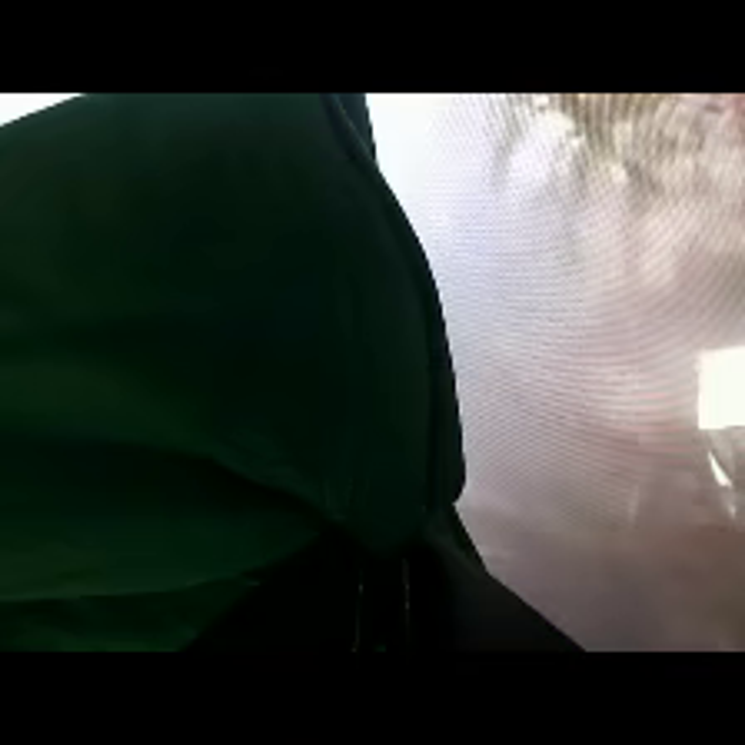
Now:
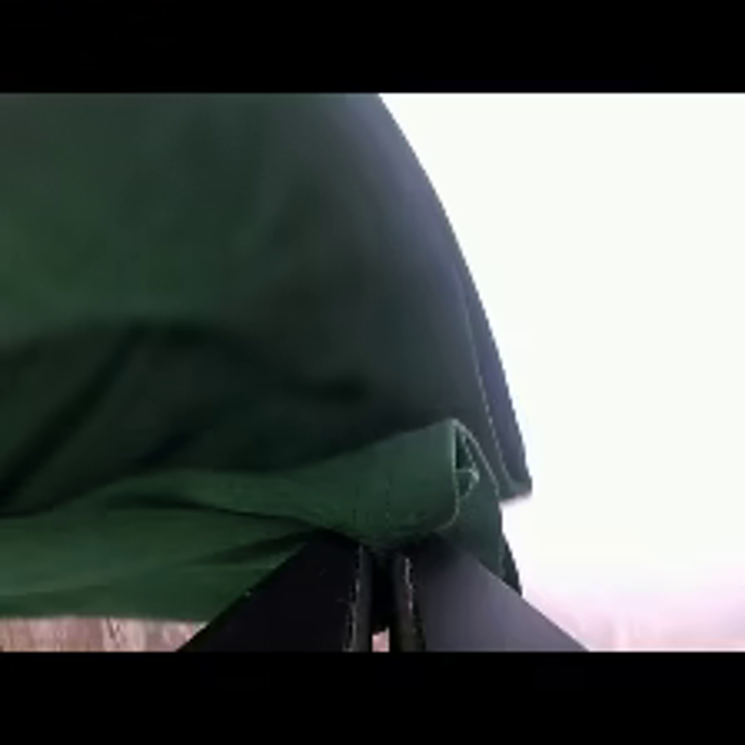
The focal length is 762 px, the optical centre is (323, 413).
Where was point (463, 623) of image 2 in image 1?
on the gripper
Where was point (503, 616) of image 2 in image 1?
on the gripper
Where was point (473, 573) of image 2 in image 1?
on the gripper
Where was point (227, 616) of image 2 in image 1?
on the gripper
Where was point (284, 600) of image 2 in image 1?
on the gripper
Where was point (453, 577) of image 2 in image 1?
on the gripper
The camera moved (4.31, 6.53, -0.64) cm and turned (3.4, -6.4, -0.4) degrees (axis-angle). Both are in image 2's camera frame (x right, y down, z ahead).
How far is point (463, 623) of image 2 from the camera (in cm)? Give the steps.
In image 1: it moves with the camera, so can't triangulate
Depth ≈ 10.9 cm
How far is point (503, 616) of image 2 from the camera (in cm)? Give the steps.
In image 1: it moves with the camera, so can't triangulate
Depth ≈ 10.9 cm
